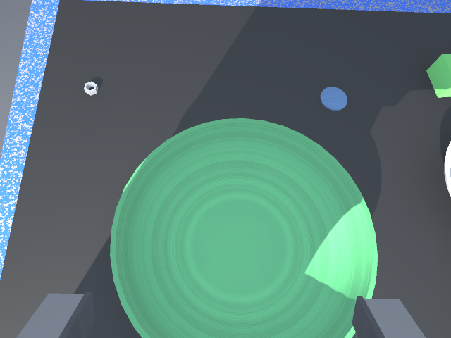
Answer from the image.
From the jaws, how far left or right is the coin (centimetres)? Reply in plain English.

9.7 cm right, roughly.

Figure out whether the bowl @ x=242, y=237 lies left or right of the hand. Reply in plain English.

Should be right.

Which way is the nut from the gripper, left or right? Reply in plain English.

Pretty sure it's left.

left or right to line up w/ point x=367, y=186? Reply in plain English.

I'm going with right.

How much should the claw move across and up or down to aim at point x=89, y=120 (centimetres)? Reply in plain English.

Slide 11.3 cm left and 4.4 cm up.

